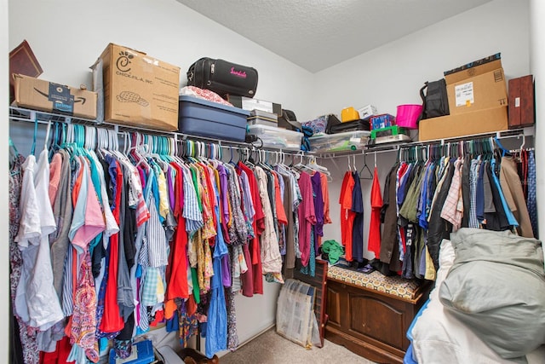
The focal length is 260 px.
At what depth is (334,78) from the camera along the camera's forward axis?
10.2 feet

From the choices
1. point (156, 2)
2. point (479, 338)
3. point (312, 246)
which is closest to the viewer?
point (479, 338)

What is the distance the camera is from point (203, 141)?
199cm

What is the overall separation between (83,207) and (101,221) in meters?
0.10

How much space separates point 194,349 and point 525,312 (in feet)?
6.76

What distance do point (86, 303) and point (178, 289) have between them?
428 mm

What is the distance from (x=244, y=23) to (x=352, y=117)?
4.40 feet

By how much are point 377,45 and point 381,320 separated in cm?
263

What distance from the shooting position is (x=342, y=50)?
280 centimetres

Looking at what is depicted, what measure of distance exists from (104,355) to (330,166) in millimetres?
2626

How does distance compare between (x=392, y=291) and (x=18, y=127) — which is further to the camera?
(x=392, y=291)

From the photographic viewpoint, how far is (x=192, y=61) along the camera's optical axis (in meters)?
2.17

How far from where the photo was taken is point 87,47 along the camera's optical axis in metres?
1.62

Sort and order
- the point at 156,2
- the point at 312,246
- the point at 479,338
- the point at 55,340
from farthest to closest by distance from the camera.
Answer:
1. the point at 312,246
2. the point at 156,2
3. the point at 55,340
4. the point at 479,338

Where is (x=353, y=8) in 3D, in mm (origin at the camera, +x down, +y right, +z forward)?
(-1421, 668, 2150)

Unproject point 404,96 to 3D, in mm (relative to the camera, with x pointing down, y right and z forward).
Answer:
(-826, 1285, 2539)

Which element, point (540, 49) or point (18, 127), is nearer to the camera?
point (540, 49)

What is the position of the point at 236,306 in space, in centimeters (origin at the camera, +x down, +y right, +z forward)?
(117, -34, 245)

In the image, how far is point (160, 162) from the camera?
1550 mm

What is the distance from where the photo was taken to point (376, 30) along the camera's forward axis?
8.00 ft

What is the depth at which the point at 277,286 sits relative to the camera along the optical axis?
290 centimetres

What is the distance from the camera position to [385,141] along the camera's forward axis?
2338 mm
